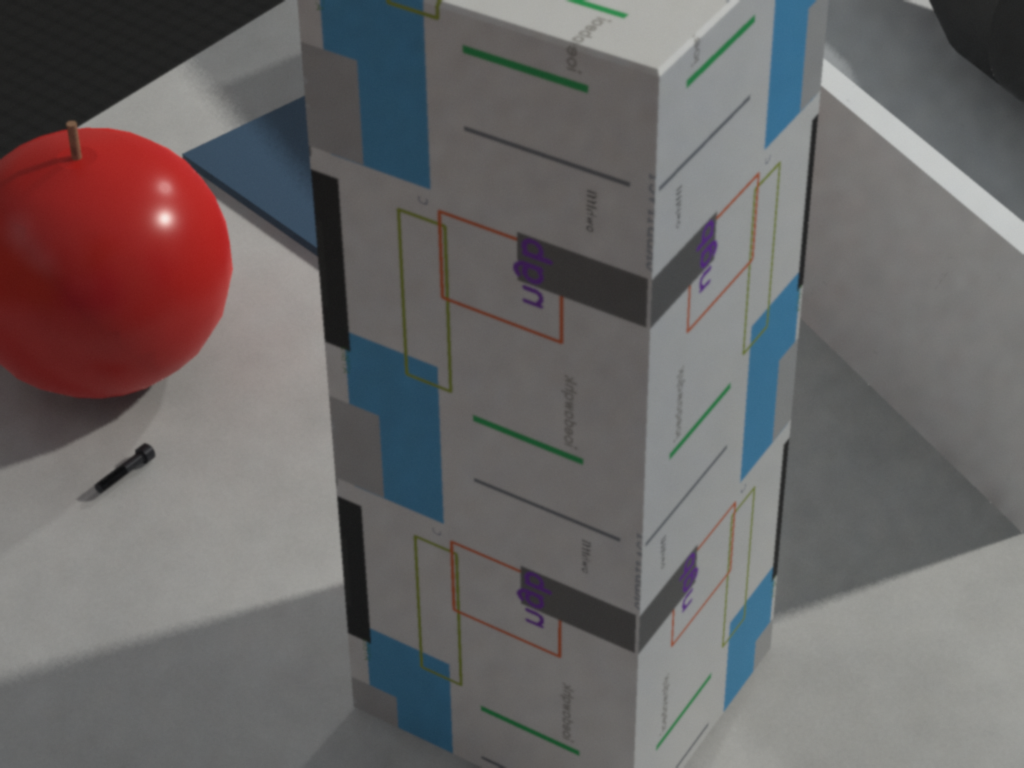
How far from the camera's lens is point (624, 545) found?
43.9 centimetres

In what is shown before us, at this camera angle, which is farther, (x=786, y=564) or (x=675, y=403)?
(x=786, y=564)

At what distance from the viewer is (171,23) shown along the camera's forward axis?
210.5 centimetres

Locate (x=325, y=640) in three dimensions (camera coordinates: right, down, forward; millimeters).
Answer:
(-44, 60, 539)

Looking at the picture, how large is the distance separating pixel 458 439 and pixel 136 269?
0.489ft

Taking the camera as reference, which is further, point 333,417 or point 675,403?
point 333,417

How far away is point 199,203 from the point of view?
1.917 feet

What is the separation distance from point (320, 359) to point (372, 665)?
0.432 ft

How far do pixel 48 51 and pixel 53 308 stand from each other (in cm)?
156.1

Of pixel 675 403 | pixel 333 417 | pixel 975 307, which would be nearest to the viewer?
pixel 675 403

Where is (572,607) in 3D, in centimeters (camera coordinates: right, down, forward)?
(1.2, 4.5, 45.9)

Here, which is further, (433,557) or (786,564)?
(786,564)

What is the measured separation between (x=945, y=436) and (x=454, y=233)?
209 millimetres

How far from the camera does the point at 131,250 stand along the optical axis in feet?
1.86

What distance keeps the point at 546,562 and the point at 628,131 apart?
0.356 ft

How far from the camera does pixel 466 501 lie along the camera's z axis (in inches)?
18.02

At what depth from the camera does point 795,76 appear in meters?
0.42

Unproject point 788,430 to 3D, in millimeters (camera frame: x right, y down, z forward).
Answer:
(59, 10, 491)

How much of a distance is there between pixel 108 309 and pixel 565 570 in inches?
6.57

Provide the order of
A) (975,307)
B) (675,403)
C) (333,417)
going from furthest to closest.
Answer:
1. (975,307)
2. (333,417)
3. (675,403)

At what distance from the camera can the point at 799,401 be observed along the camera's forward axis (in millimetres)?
603

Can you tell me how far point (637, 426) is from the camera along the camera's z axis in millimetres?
419

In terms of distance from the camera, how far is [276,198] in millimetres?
671
